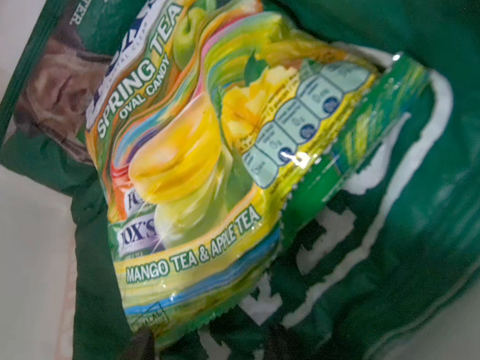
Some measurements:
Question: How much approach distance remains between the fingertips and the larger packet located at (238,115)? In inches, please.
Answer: 1.5

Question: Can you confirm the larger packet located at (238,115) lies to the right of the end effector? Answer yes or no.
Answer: Yes

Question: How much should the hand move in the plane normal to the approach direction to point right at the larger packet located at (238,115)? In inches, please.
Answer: right 0.4, up 2.2

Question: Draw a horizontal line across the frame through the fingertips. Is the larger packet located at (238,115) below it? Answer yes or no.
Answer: No

